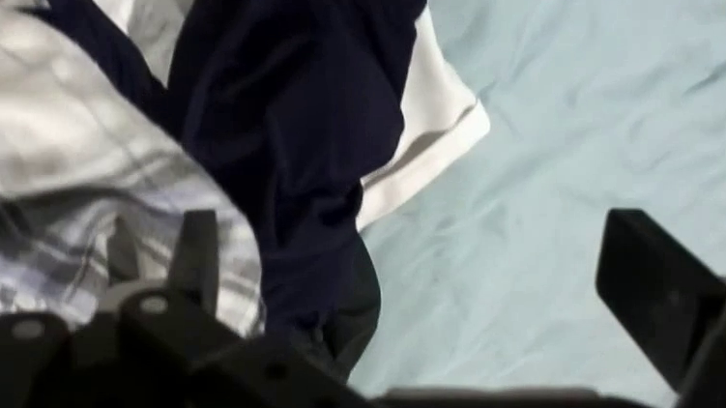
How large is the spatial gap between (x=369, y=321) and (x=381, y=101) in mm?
221

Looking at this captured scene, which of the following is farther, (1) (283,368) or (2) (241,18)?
(2) (241,18)

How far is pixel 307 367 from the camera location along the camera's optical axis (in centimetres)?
9.4

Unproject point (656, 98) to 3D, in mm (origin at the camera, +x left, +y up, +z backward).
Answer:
(-266, 98, -680)

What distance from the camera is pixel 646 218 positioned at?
0.160 m

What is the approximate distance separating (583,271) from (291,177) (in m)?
0.502

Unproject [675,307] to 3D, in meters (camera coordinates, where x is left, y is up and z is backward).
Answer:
(-0.057, -0.019, -0.140)

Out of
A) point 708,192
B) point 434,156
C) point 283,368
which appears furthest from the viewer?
point 708,192

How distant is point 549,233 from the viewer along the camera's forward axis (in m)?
0.684

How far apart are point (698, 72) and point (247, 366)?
0.705 metres

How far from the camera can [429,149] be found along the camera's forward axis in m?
0.480

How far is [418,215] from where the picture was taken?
567 mm

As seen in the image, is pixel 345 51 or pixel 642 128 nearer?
pixel 345 51

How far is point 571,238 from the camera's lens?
709 mm

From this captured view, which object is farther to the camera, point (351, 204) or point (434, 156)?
point (434, 156)

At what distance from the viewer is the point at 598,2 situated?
0.571 m

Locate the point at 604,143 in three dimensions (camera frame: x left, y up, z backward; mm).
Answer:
(-215, 55, -668)

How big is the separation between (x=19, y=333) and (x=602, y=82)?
23.25 inches

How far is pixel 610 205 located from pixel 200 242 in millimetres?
640

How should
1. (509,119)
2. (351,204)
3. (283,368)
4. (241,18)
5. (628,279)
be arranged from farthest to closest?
(509,119)
(351,204)
(241,18)
(628,279)
(283,368)

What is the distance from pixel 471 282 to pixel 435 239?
0.257 feet

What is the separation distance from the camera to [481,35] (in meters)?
0.509

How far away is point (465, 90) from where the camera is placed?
468 mm
